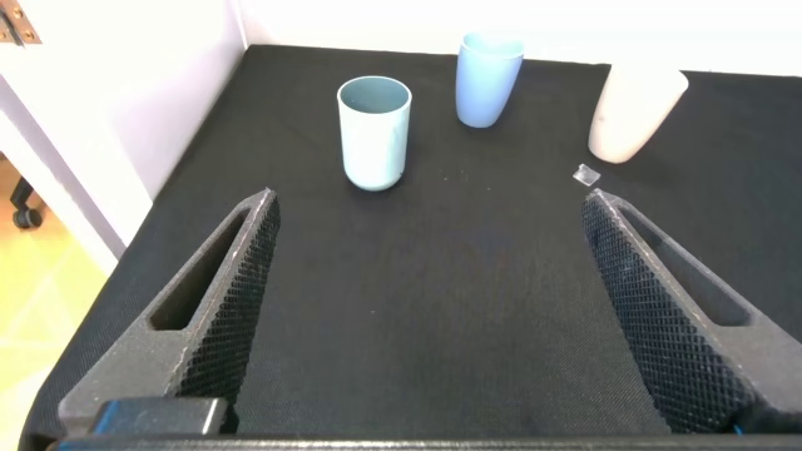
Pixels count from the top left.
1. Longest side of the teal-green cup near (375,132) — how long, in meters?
0.117 m.
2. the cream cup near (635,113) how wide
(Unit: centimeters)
6.9 cm.
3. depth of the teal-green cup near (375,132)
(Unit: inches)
14.8 in.
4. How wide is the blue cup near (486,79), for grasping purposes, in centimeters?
7.0 cm.
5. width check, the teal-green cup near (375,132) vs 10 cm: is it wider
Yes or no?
No.
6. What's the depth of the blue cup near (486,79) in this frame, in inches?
18.4 in.
